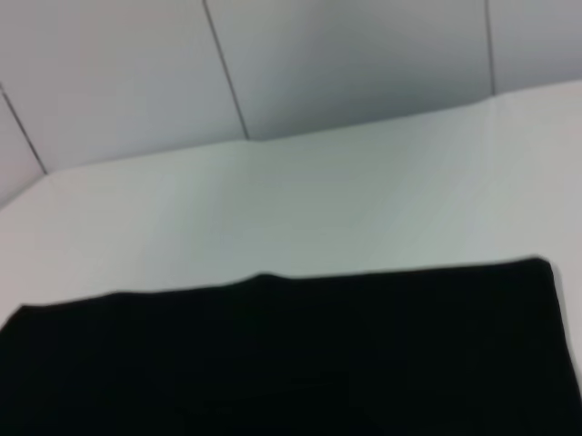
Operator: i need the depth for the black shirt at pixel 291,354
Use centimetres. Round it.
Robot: 42 cm
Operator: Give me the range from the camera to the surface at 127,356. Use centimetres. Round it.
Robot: 48 cm
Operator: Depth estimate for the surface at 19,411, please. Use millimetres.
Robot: 450 mm
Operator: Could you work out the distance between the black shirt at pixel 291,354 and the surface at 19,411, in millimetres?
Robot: 228 mm
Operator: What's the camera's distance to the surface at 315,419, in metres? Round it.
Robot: 0.36 m
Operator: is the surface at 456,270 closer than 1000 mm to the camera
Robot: yes
